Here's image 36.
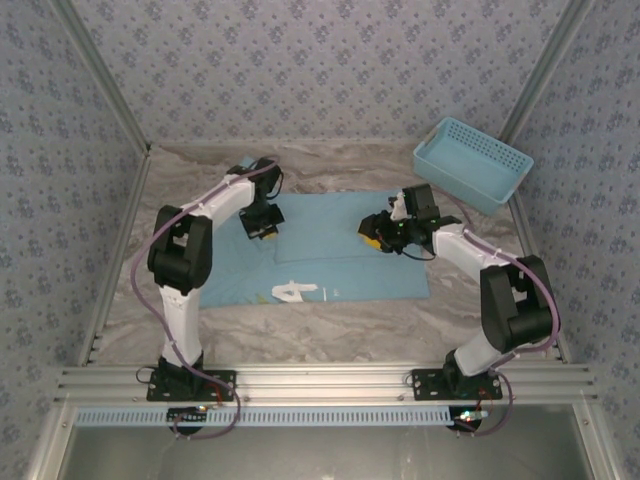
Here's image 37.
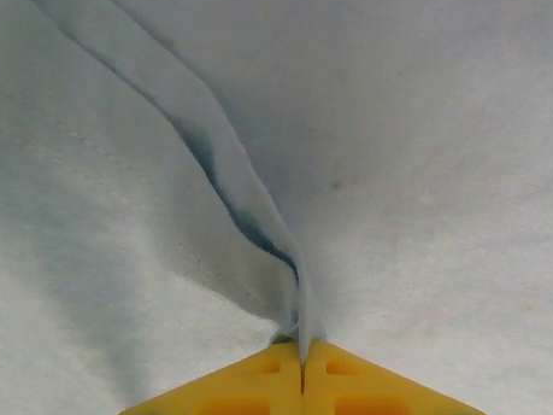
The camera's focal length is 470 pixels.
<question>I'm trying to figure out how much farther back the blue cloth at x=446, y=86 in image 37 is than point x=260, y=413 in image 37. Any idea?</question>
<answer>Approximately 1.0in.</answer>
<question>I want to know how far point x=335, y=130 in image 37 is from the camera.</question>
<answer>Approximately 4.0in.</answer>
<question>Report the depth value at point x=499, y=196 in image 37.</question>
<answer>Approximately 4.3in.</answer>
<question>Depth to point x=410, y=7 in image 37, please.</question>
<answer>Approximately 3.6in.</answer>
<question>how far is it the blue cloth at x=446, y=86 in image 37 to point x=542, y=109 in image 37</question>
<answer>Approximately 0.9in.</answer>
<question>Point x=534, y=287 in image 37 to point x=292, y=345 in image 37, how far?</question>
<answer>Approximately 2.9in.</answer>
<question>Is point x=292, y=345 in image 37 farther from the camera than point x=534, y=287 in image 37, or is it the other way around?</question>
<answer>Point x=534, y=287 in image 37.</answer>
